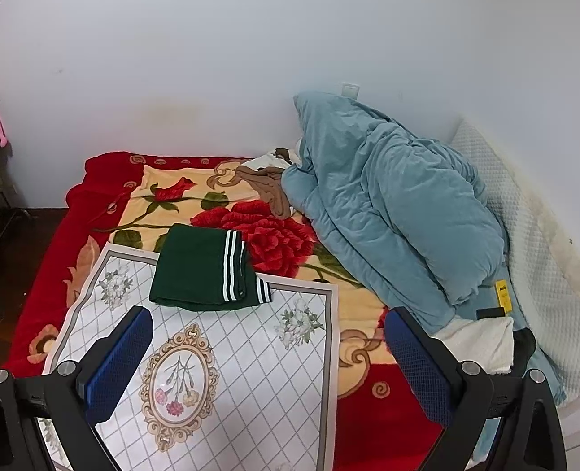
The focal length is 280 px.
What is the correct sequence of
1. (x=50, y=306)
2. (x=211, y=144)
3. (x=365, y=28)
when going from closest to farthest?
1. (x=50, y=306)
2. (x=365, y=28)
3. (x=211, y=144)

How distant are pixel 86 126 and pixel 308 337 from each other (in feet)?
4.811

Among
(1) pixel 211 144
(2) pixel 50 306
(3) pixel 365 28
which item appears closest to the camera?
(2) pixel 50 306

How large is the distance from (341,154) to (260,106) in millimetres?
468

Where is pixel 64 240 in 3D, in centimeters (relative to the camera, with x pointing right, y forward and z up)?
(-91.0, 83.8, -2.8)

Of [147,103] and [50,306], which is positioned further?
[147,103]

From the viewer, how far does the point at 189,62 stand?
98.8 cm

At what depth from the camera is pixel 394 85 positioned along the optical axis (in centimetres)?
120.1

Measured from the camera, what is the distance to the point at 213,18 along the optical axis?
849 millimetres

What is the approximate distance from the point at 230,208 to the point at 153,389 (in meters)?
0.822

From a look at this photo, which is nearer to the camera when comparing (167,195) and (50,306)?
(50,306)

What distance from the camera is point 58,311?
0.674 metres

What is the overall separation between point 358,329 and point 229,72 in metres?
1.232

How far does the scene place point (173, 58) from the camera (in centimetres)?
95.5

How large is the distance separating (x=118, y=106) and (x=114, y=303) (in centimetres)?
94.4

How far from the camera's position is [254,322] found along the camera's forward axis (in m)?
0.907

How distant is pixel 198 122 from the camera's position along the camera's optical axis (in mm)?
1229

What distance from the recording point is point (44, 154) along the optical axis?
107.1 cm

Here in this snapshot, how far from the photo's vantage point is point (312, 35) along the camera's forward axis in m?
0.979

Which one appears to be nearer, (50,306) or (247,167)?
(50,306)

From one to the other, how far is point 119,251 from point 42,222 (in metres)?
1.054

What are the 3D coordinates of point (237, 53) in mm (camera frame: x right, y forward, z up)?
(-223, 1005, 802)

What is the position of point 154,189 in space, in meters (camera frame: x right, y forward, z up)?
(-0.635, 1.170, 0.217)
